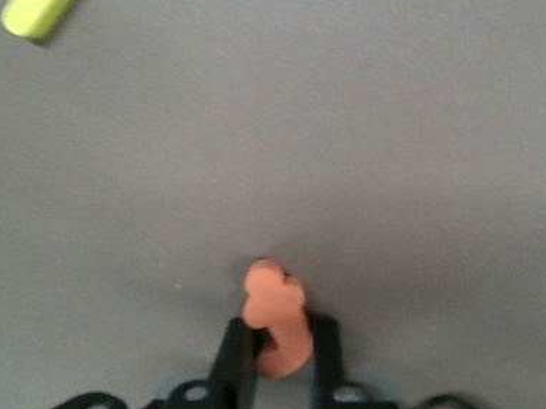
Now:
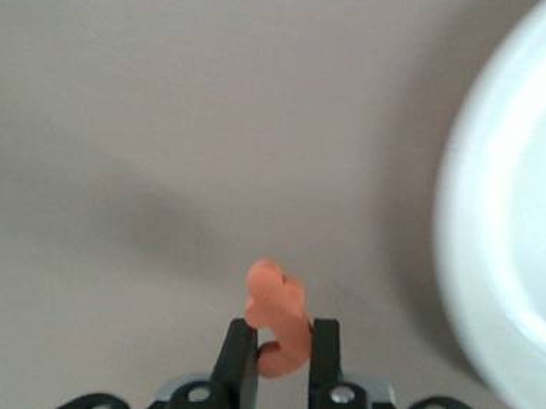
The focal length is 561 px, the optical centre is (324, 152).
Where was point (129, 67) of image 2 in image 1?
[466, 74]
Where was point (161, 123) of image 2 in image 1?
[515, 148]
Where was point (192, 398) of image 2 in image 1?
on the gripper
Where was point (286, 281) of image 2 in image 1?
moved
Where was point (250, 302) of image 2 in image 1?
moved
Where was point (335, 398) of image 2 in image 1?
on the gripper
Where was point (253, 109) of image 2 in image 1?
out of view
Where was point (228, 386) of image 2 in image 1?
on the gripper
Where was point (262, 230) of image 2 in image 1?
out of view
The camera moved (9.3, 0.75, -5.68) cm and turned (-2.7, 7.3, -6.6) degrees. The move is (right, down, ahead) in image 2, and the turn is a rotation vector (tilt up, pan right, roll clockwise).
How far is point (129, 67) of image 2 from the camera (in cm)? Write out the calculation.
Match in image 1: (466, 74)
Lens distortion: small
Without the rotation = (466, 74) rotated by (2.7, -7.3, 6.6) degrees = (402, 62)
Disparity in x = 402 − 129 = 273 px
Pixels from centre = 402 − 324 = 78 px
Depth = (focal length × move right − pixels from centre × move ahead) ÷ disparity = (561 × 9.3 − 78 × (-5.68)) ÷ 273 = (5217.3 − (-443.04)) ÷ 273 = 5660.34 ÷ 273 = 20.7 cm
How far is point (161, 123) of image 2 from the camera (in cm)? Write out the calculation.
Match in image 1: (515, 148)
Lens distortion: small
Without the rotation = (515, 148) rotated by (2.7, -7.3, 6.6) degrees = (439, 139)
Disparity in x = 439 − 161 = 278 px
Pixels from centre = 439 − 324 = 115 px
Depth = (focal length × move right − pixels from centre × move ahead) ÷ disparity = (561 × 9.3 − 115 × (-5.68)) ÷ 278 = (5217.3 − (-653.2)) ÷ 278 = 5870.5 ÷ 278 = 21.1 cm
